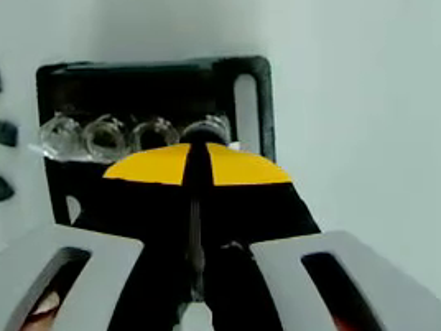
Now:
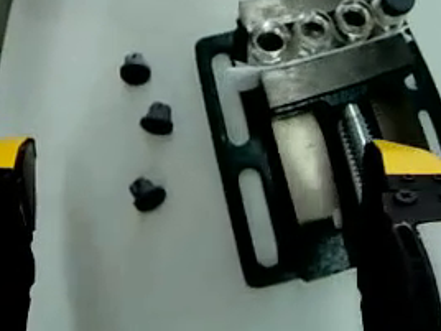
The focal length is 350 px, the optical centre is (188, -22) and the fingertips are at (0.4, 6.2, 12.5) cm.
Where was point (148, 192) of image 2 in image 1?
out of view
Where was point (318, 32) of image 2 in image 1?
[109, 145]
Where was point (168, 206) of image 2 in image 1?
[13, 201]
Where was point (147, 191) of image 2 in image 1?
out of view
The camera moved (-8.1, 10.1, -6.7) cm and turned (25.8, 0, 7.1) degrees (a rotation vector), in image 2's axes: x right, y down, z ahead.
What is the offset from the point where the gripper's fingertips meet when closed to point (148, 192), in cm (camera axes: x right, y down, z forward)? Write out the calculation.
Same point in image 1: out of view, so can't triangulate
Depth by eye ≈ 15.7 cm
Right of the camera ≈ -2.1 cm
Down from the camera ≈ 11.1 cm
From the fingertips = (right, down, depth) - fingertips = (-2.1, 11.1, 15.7) - (0.4, 6.2, 12.5) = (-2.5, 4.9, 3.2) cm
Would closing now pinch that exact spot? no
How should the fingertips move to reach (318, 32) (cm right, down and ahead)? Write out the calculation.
Same point in image 1: (109, 145)
Lens distortion: significant, but it mostly cancels in the depth
With the camera's turn undone = (109, 145) rotated by (-25.8, 0, -7.1) degrees = (117, 430)
Shift in y = 430 - 32 = 398 px
Pixels from centre = 430 - (-22) = 452 px
Depth = (focal length · move down - pixels from centre · move ahead) / shift = (350 · 10.1 - 452 · (-6.7)) / 398 = (3535 - (-3028.4)) / 398 = 6563.4 / 398 = 16.5 cm
Right of the camera ≈ 6.5 cm
Down from the camera ≈ 2.7 cm
From the fingertips = (right, down, depth) - fingertips = (6.5, 2.7, 16.5) - (0.4, 6.2, 12.5) = (6.1, -3.5, 4.0) cm
Would closing now pinch that exact spot? no
